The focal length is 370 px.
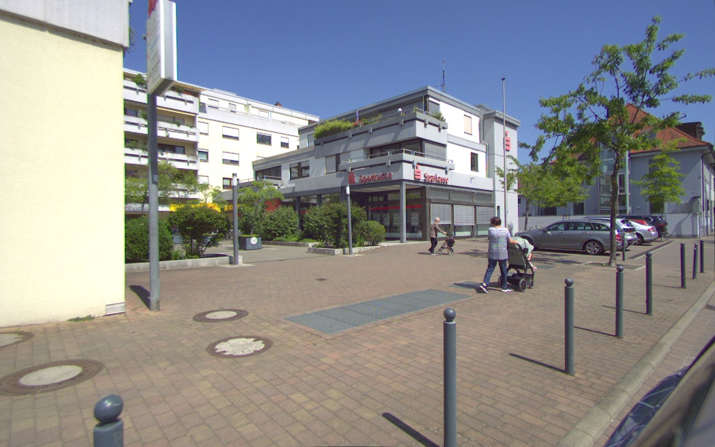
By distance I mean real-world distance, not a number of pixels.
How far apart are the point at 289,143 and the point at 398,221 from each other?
2581 cm

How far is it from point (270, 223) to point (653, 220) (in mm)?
25652

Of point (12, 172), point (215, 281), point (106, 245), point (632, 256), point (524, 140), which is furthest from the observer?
point (632, 256)

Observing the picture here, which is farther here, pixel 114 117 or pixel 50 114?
pixel 114 117

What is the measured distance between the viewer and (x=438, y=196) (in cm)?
2316

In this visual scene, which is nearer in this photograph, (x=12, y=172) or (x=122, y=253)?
(x=12, y=172)

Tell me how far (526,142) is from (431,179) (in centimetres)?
907

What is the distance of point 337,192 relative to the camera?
2557 centimetres

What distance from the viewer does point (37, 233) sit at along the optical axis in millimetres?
4910

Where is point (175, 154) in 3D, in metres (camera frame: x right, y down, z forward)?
(-16.63, -5.90, 34.68)

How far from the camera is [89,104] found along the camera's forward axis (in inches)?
210

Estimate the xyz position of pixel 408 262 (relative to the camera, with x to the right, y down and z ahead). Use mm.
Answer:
(1876, 1395, 12356)

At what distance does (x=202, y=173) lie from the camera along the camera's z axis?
38115mm

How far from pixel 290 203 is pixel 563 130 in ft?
71.5

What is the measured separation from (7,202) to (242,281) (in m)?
4.47

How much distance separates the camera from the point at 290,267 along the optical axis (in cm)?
1146

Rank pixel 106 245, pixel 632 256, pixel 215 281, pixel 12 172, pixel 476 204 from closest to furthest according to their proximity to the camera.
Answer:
pixel 12 172
pixel 106 245
pixel 215 281
pixel 632 256
pixel 476 204

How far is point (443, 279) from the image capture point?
29.3 feet

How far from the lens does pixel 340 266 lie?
11322 millimetres

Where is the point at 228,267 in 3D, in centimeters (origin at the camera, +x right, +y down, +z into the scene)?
(-397, 148, 1185)

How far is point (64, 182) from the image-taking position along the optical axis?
5.12m

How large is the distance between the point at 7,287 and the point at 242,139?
127 feet

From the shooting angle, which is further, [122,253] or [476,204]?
[476,204]
